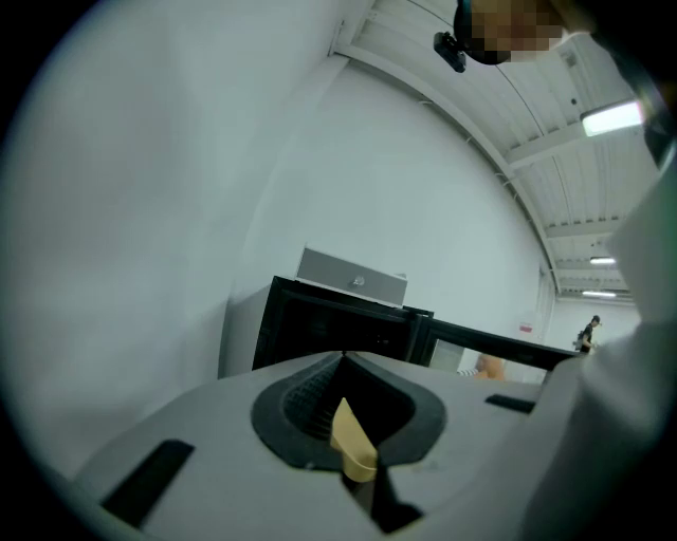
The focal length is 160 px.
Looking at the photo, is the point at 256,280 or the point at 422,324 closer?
the point at 422,324

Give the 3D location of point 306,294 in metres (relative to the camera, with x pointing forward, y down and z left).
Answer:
(0.305, 0.048, 0.063)

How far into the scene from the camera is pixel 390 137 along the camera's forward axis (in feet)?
2.54

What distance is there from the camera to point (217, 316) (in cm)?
50.5

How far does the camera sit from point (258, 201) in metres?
0.56

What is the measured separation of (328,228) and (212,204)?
0.47 m

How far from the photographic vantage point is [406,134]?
2.657 ft

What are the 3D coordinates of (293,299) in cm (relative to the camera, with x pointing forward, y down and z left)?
(29.9, 5.7, 8.7)

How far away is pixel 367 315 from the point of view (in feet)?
1.13

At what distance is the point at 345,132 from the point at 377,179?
1.025 ft

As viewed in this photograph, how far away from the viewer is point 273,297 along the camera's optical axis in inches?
11.23

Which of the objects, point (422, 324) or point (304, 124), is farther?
point (304, 124)

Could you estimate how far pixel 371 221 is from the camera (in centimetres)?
73.2

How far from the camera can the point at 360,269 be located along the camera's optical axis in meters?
0.32

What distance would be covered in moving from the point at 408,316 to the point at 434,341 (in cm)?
8.7

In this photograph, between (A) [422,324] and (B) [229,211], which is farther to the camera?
(B) [229,211]

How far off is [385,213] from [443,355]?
65.6 cm

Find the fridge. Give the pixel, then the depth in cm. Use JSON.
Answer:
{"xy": [327, 327], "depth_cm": 34.7}
